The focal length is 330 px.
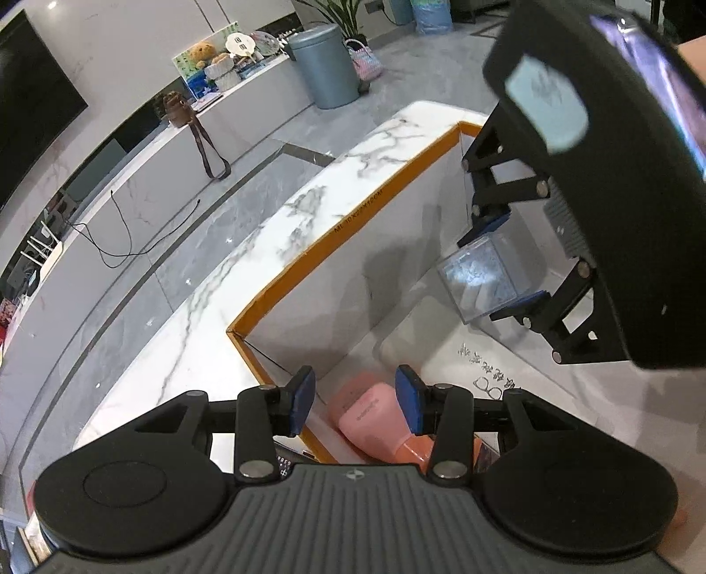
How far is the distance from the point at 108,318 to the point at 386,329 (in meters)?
1.409

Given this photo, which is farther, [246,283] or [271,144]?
[271,144]

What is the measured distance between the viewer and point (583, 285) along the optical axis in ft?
0.400

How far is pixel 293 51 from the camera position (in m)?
1.198

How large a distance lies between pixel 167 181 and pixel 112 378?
0.864 m

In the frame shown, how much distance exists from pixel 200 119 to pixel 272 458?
1536 mm

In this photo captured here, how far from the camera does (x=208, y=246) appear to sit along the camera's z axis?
1131 mm

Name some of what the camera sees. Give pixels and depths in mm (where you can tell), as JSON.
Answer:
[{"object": "pink bottle", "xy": [375, 420]}, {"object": "marble table", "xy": [212, 305], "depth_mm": 346}, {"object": "orange-rimmed box", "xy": [349, 225], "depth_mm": 194}, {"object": "grey bin", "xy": [329, 66], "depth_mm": 1241}]

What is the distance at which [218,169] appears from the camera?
54.26 inches

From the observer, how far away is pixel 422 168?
0.678 feet

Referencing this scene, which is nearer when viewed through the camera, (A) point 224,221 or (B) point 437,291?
(B) point 437,291

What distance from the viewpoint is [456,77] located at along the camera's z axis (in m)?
1.305

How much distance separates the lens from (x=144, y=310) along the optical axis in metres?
1.071

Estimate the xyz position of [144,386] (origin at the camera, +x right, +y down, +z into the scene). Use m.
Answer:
(-0.244, 0.107, 0.317)

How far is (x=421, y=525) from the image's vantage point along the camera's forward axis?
0.148 ft

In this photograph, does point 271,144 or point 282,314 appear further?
point 271,144

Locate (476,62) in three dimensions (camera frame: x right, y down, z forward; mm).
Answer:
(661, -1243, 1359)
